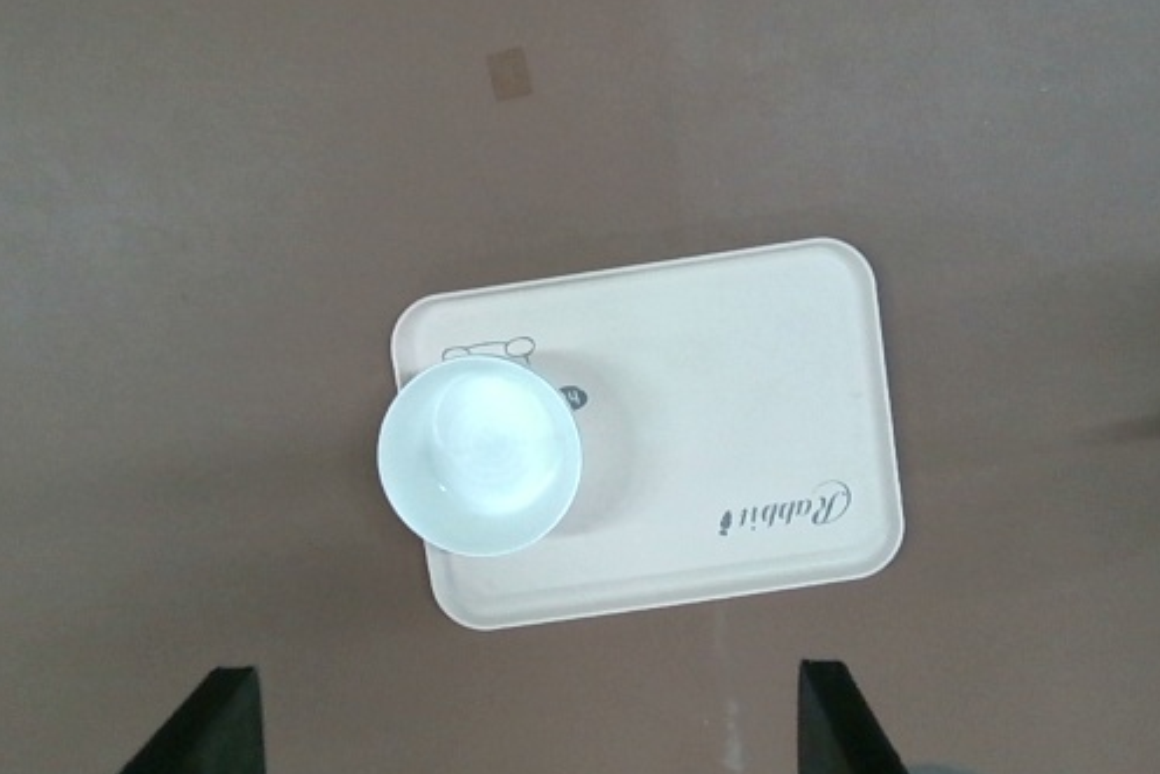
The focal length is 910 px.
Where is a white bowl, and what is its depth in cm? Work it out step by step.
Location: (478, 445)
Opposite edges: (380, 455), (581, 455)
Apparent size = 581 − 380 = 201 px
Real size ≈ 11.8 cm
Distance = focal length × real size ÷ apparent size = 910 × 11.8 ÷ 201 = 53.4 cm
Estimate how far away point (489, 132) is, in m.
0.56
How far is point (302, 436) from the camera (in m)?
0.58
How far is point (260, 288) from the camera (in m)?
0.58
